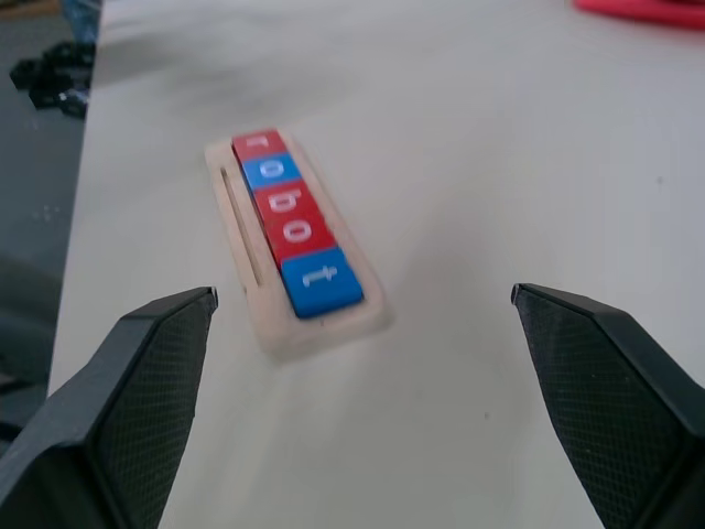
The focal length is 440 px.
Does the blue block at (322,283) surpass 14 mm in width? True or false?
Answer: true
Which of the blue block at (322,283) or the red block at (260,143) is the shorter distance from the camera?
Answer: The blue block is nearer.
Roughly how far is the red block at (260,143) from the blue block at (322,283) in the actual scene? Report lengths in millimeters.
Answer: Roughly 139 mm in a straight line.
